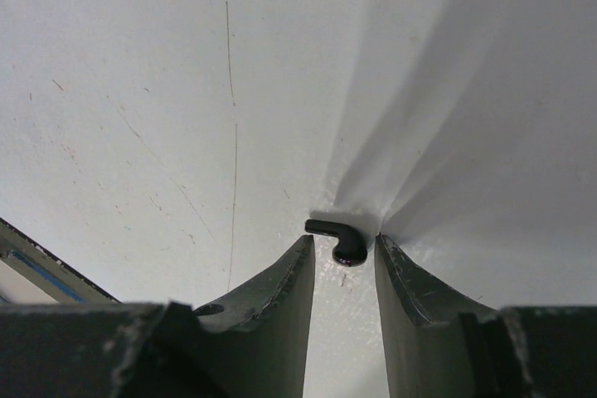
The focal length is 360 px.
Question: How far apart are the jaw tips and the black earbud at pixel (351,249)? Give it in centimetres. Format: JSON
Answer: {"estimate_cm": 0.6}

